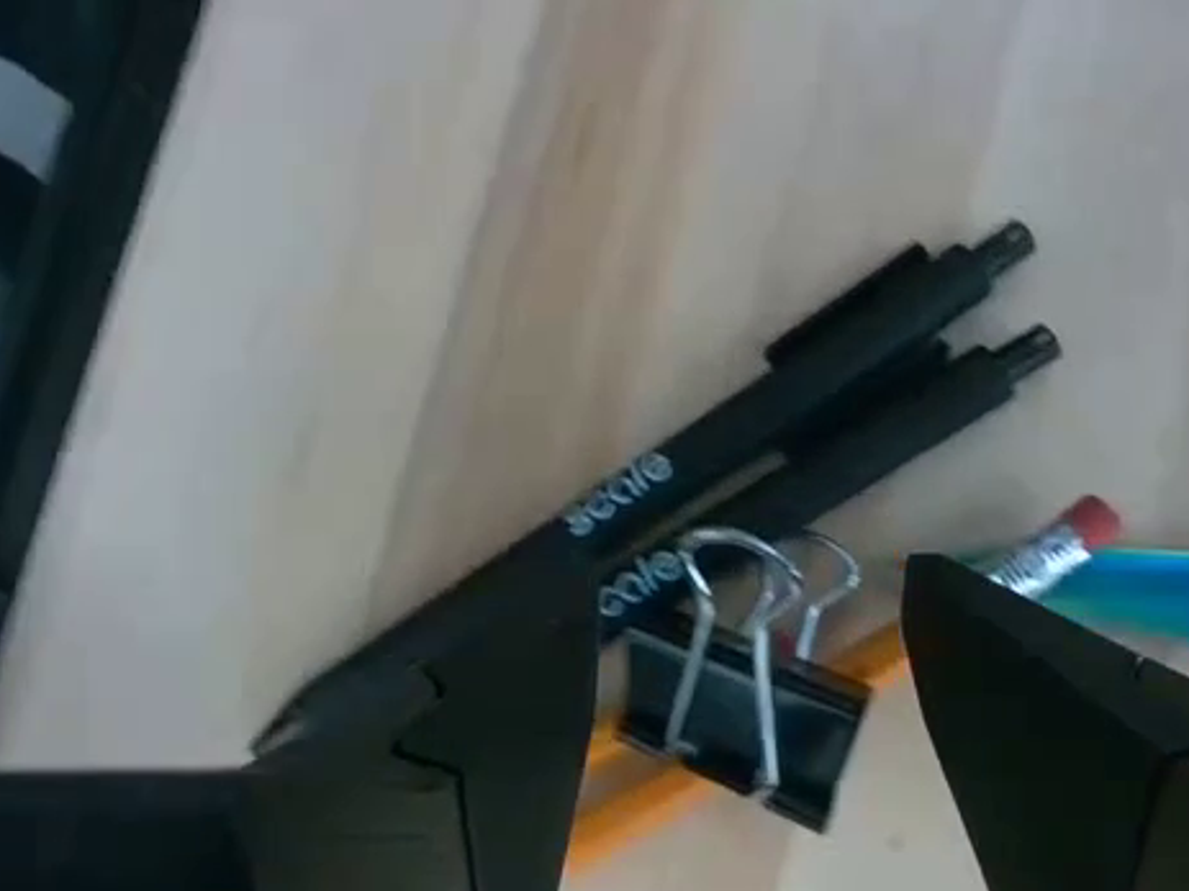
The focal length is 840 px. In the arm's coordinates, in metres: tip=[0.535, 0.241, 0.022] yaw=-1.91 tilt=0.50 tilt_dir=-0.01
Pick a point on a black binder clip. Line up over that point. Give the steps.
Black binder clip: at (746, 699)
Going straight down, the gripper lands at: (778, 594)
Error right in the picture ≈ -0.004 m
Error up in the picture ≈ -0.014 m
Picture right, in the arm's axes = (cos(yaw), sin(yaw)) = (cos(-1.91), sin(-1.91)) = (-0.333, -0.943)
Picture up, in the arm's axes = (-sin(yaw), cos(yaw)) = (0.943, -0.333)
Move = error right × picture right + error up × picture up = -0.004 × (-0.333, -0.943) + (-0.014) × (0.943, -0.333) = (-0.012, 0.008) m
Target = tip + move = (0.535, 0.241) + (-0.012, 0.008) = (0.523, 0.249) m
Length of the move = √((-0.012)² + 0.008²) = 0.014 m
Lined up already (within 0.02 m)? 0.014 < 0.02, so yes
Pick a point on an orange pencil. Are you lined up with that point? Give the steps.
Orange pencil: at (1059, 535)
Going straight down, the gripper lands at: (778, 594)
Error right in the picture ≈ 0.040 m
Error up in the picture ≈ 0.009 m
Picture right, in the arm's axes = (cos(yaw), sin(yaw)) = (cos(-1.91), sin(-1.91)) = (-0.333, -0.943)
Picture up, in the arm's axes = (-sin(yaw), cos(yaw)) = (0.943, -0.333)
Move = error right × picture right + error up × picture up = 0.040 × (-0.333, -0.943) + 0.009 × (0.943, -0.333) = (-0.005, -0.041) m
Target = tip + move = (0.535, 0.241) + (-0.005, -0.041) = (0.530, 0.200) m
Length of the move = √((-0.005)² + (-0.041)²) = 0.041 m
Lined up (within 0.02 m)? 0.041 ≥ 0.02, so no
